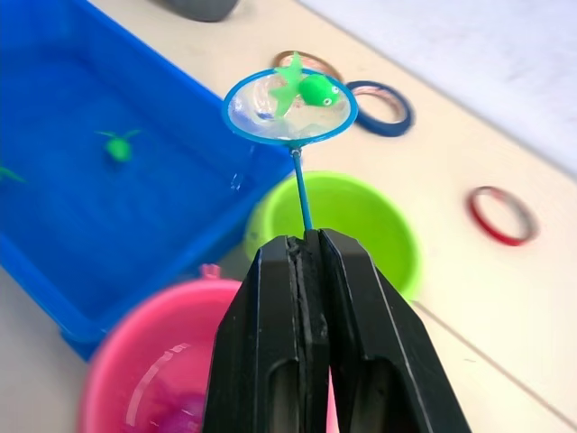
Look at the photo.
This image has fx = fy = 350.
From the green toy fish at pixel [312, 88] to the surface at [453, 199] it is 0.299m.
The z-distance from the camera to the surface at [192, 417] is 0.205m.
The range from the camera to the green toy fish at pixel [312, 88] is 0.202m.
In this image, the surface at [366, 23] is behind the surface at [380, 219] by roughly 0.306m.
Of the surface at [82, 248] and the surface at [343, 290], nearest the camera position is the surface at [343, 290].
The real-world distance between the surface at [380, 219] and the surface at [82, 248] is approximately 0.226m.
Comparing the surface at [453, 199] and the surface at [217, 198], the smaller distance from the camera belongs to the surface at [217, 198].
